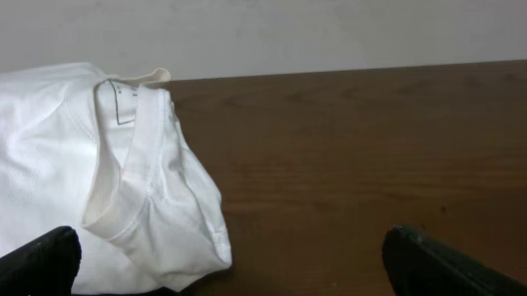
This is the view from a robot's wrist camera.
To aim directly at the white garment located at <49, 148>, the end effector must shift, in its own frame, down.
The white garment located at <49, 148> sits 0.155 meters from the gripper's fingertips.
